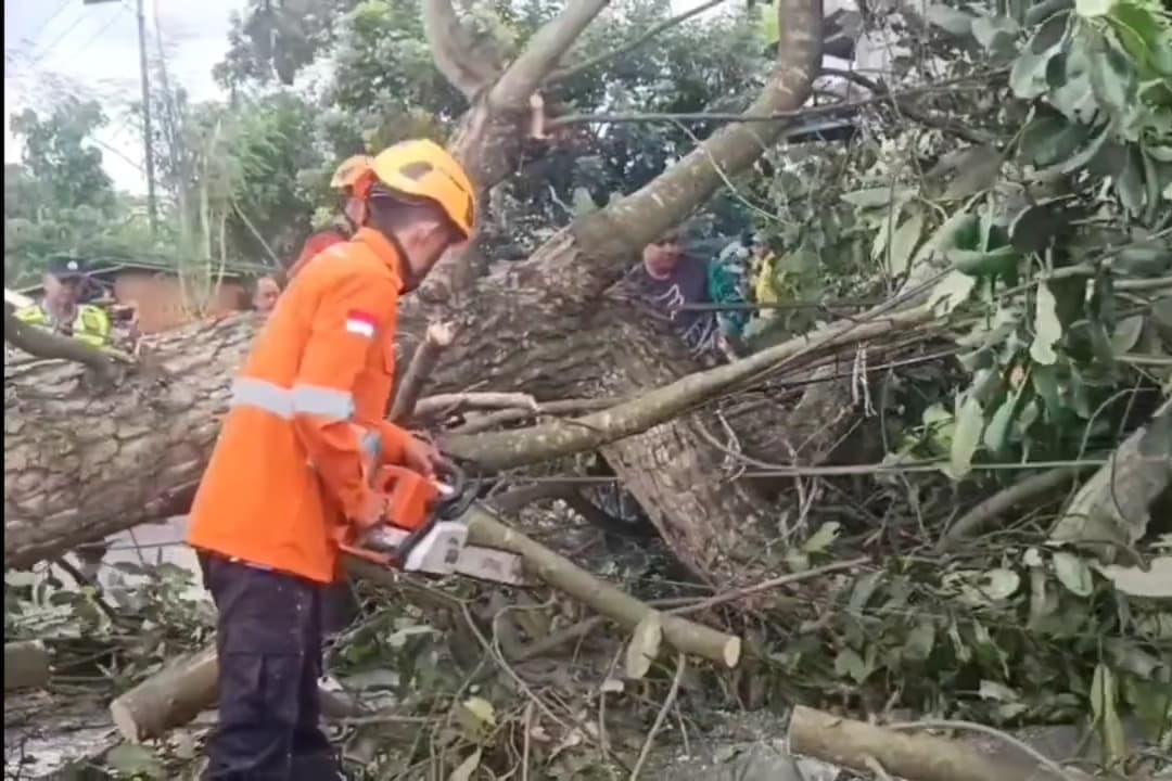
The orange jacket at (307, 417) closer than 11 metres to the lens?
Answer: yes
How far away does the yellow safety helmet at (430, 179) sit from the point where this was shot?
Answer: roughly 4.81 metres
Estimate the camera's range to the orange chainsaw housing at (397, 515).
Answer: roughly 4.85 metres
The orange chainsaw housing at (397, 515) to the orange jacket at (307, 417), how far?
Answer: roughly 0.33 metres
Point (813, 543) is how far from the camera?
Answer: roughly 5.32 metres
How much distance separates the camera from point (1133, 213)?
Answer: roughly 4.60 metres
